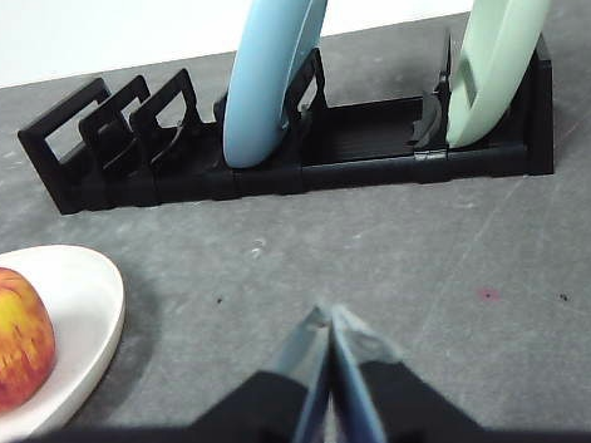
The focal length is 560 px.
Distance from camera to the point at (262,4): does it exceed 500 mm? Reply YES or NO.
NO
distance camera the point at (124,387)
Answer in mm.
312 mm
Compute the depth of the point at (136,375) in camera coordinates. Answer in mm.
317 mm
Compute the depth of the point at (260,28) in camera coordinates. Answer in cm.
33.8 cm
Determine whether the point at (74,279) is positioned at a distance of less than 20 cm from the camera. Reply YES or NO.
NO
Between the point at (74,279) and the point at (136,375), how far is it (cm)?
9.9 cm
